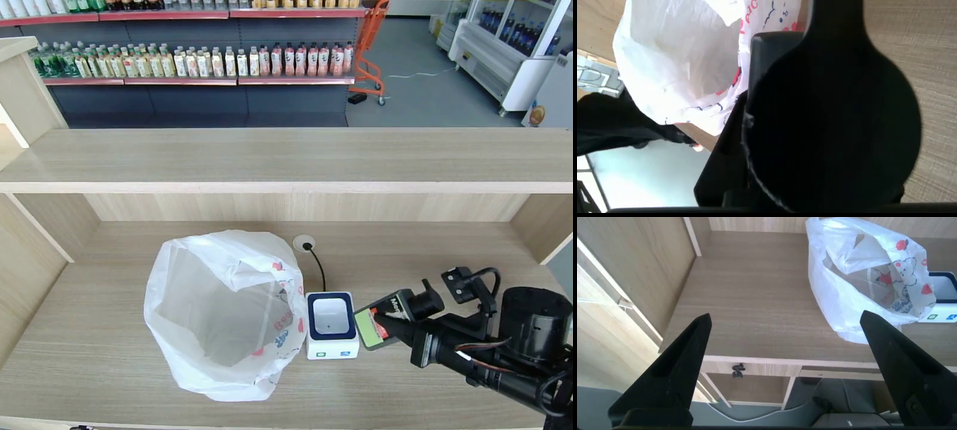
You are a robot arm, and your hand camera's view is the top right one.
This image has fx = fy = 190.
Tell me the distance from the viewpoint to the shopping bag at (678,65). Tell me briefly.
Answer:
Estimated at 38.4 cm.
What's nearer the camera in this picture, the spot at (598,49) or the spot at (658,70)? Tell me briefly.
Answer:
The spot at (658,70), I think.
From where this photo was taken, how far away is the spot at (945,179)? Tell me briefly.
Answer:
I'd estimate 18.2 cm.
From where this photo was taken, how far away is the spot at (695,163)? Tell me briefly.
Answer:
131.0 cm or so.
